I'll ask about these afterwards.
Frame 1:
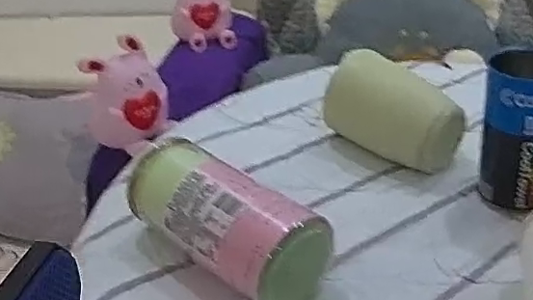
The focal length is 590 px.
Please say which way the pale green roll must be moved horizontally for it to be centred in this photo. left
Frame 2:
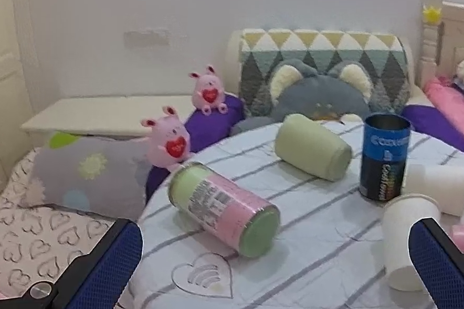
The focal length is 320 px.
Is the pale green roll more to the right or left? right
